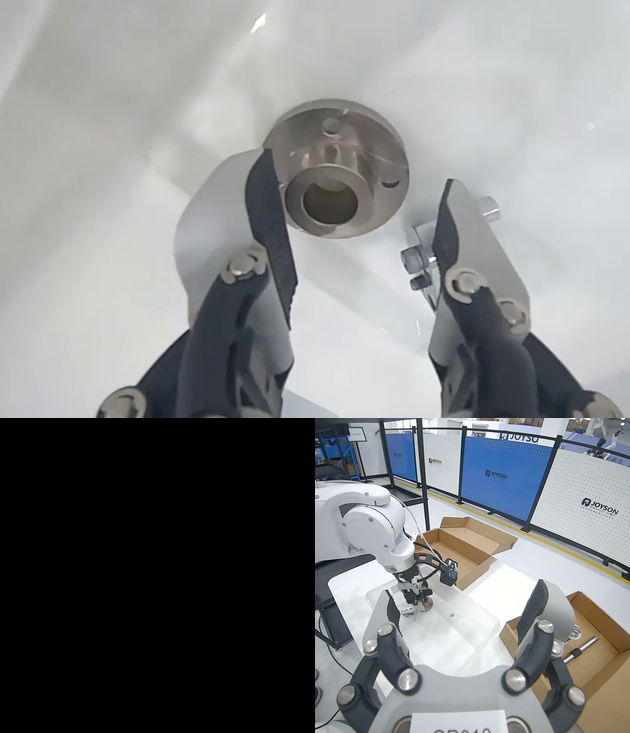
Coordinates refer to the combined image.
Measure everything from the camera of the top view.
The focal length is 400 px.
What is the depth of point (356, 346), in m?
0.205
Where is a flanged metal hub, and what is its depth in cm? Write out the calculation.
Location: (337, 162)
Edge pixels: (317, 100), (363, 233)
Apparent size = √((363 − 317)² + (233 − 100)²) = 141 px
Actual size ≈ 4.9 cm
Depth = focal length × actual size ÷ apparent size = 400 × 4.9 ÷ 141 = 13.9 cm
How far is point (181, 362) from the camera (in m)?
0.082
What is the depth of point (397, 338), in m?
0.201
